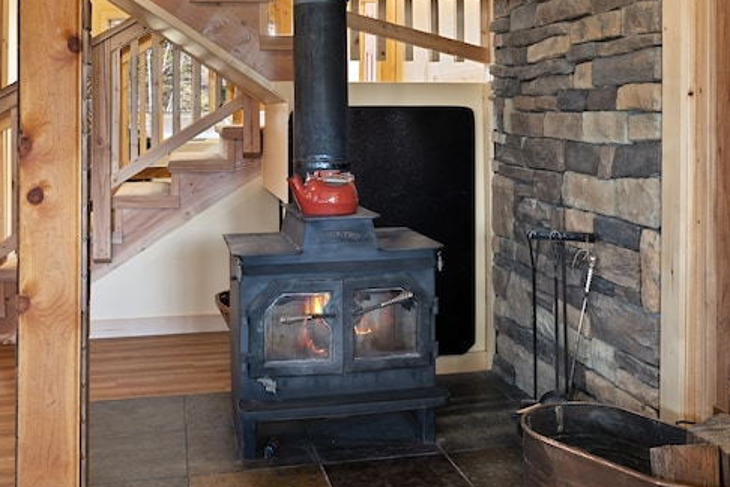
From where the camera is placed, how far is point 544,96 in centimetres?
364

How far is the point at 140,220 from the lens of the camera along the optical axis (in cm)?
516

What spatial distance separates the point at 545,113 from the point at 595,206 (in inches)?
22.7

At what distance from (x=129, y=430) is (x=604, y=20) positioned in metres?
2.38

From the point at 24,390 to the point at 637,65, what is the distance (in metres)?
2.13

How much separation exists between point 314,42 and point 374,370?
4.17ft

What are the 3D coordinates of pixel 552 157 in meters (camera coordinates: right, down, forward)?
(0.76, -0.35, 3.59)

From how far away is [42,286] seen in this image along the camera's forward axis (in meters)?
2.07

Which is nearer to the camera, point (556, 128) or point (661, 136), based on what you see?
point (661, 136)

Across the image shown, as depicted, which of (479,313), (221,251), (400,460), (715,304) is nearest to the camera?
(715,304)

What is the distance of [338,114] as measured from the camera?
3400mm

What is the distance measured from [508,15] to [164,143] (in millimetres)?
2143

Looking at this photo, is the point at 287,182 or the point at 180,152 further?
the point at 180,152

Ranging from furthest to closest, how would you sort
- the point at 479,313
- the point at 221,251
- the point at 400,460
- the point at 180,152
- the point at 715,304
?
the point at 180,152 > the point at 221,251 > the point at 479,313 > the point at 400,460 > the point at 715,304

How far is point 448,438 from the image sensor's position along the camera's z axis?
340 centimetres

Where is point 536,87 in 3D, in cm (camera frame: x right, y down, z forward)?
(73, -66, 372)

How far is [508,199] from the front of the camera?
406 cm

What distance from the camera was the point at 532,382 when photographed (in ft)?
12.7

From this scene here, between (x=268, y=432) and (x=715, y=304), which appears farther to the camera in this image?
(x=268, y=432)

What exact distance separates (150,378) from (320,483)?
1574 millimetres

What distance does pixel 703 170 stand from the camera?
264cm

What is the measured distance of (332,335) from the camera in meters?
3.21

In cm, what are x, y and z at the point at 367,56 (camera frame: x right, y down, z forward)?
(2, -184, 854)
